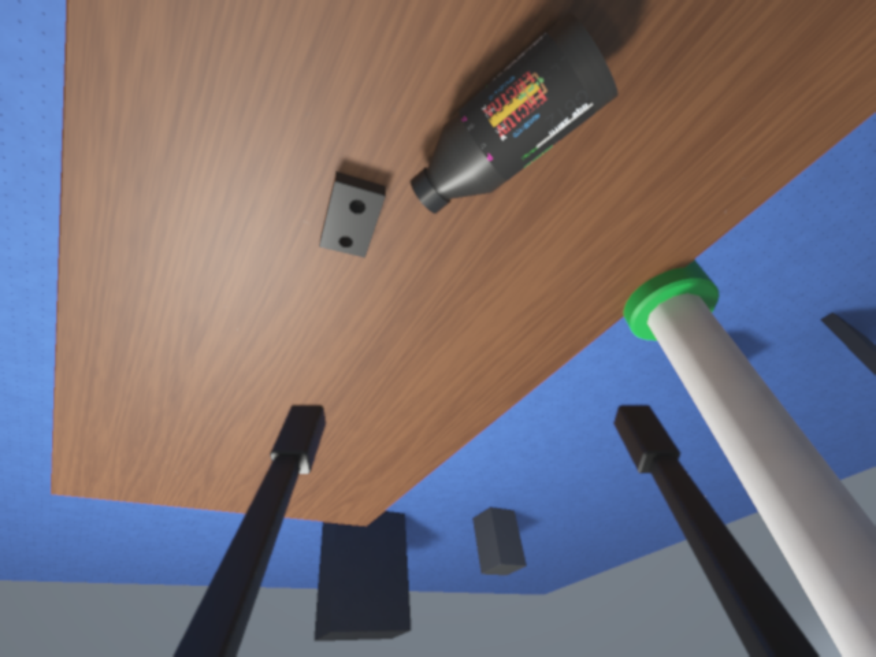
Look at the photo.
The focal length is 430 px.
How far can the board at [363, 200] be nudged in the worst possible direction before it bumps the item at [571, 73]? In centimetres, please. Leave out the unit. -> 2.5
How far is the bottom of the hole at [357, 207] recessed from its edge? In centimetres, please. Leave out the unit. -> 1.4
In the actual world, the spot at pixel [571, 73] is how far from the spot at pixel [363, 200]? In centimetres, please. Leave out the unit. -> 16.0
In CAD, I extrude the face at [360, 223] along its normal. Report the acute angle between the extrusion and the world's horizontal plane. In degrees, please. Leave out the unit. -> 90
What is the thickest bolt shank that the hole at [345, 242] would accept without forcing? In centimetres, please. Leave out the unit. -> 1.2
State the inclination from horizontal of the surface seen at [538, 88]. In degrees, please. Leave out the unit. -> 38
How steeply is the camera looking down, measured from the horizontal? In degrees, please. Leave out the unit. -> 43
